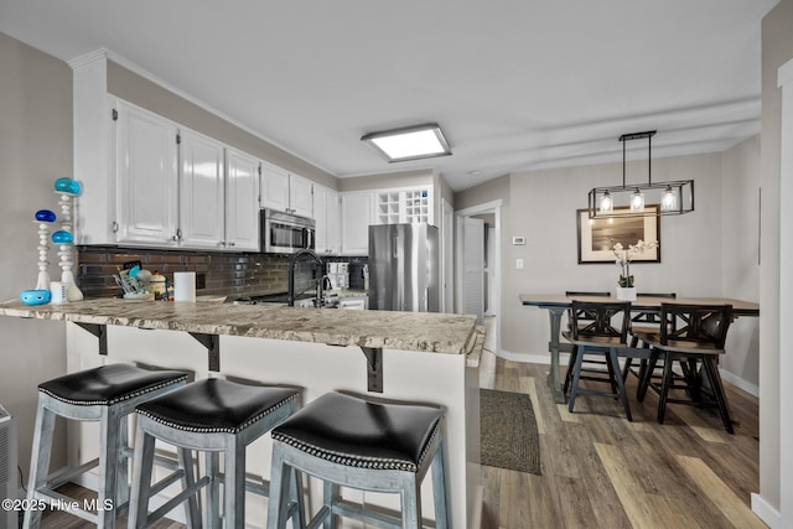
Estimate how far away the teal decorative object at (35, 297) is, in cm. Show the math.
Endpoints: (19, 297), (51, 297)
Actual span ≈ 14.6 cm
Span in the image = 51 − 19 = 32 px
Focal length ≈ 330 px
Distance = focal length × actual span ÷ span in the image = 330 × 14.6 ÷ 32 = 150.6 cm
